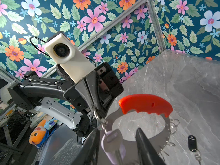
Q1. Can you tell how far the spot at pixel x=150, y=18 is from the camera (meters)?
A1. 0.664

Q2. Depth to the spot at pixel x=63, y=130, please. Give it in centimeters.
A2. 79.4

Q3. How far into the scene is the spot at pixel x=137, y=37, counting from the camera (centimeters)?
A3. 70.7

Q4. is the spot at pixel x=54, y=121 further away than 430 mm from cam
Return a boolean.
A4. true

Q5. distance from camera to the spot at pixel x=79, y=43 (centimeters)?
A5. 65.0

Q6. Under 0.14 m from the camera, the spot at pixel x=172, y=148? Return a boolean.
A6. false

